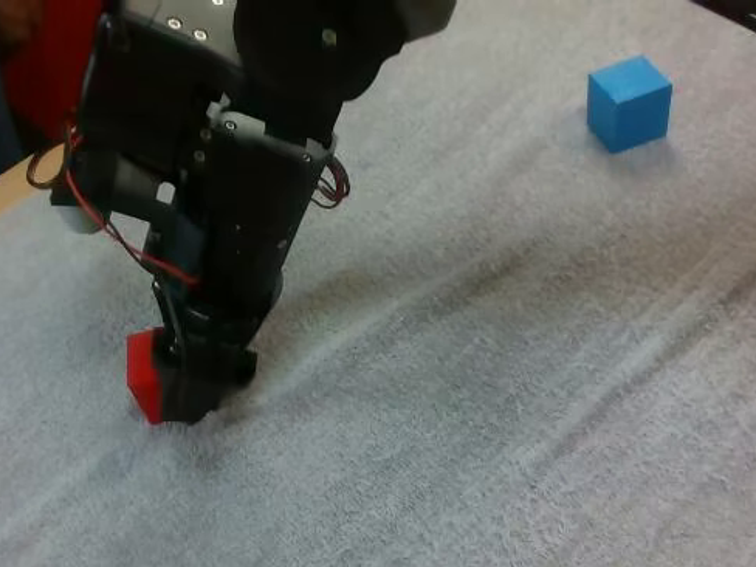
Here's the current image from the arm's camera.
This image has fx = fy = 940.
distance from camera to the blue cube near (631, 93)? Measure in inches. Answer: Around 22.4 in
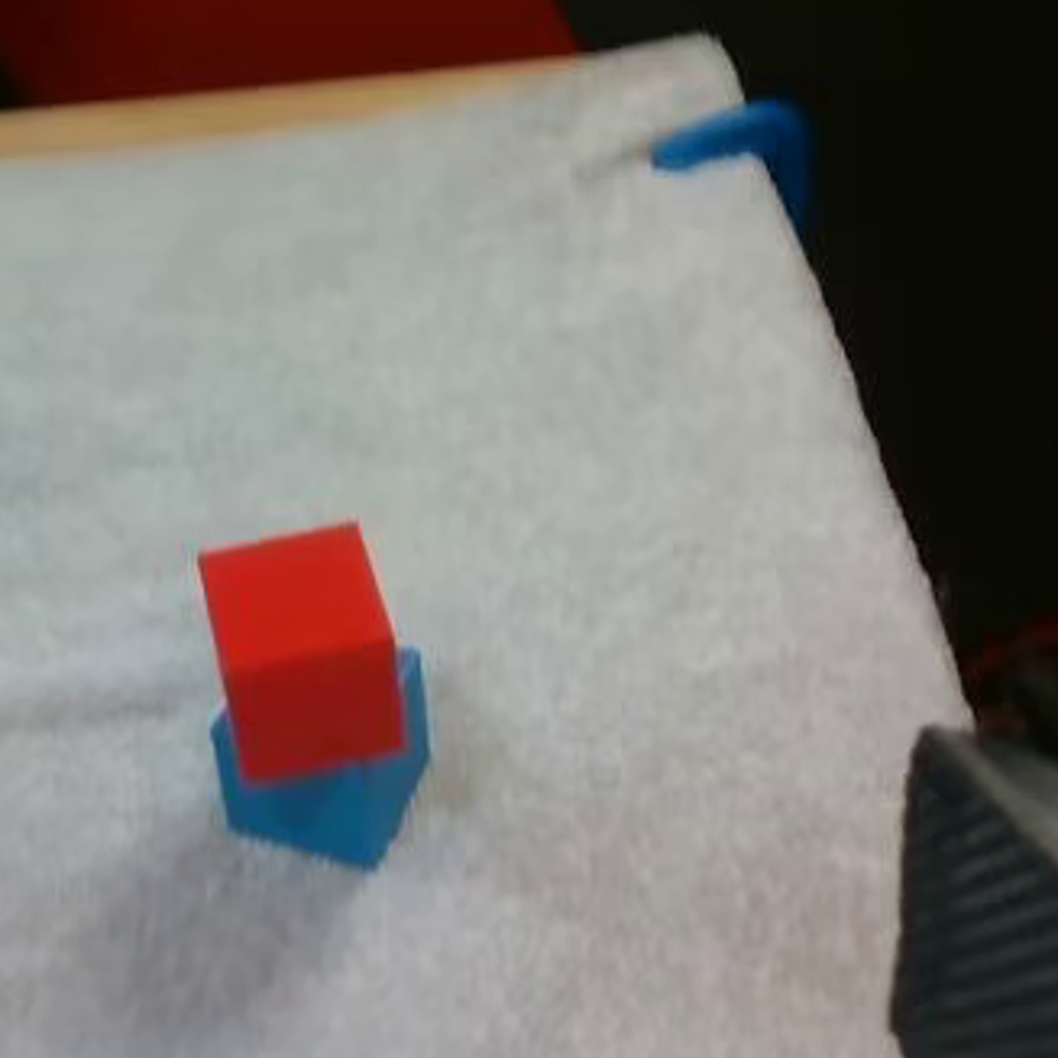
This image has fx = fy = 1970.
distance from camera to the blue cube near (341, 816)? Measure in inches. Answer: Around 18.7 in
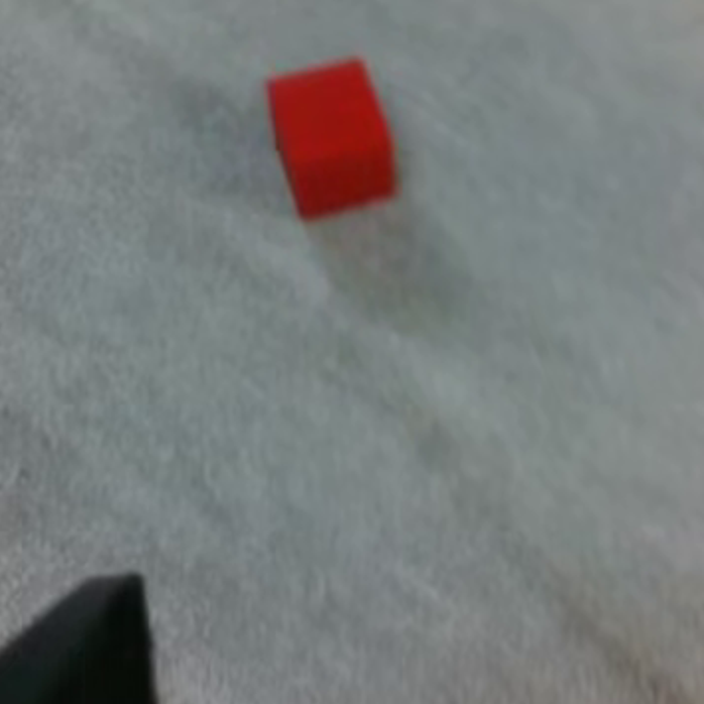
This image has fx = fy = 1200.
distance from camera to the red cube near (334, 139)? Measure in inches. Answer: Around 17.7 in
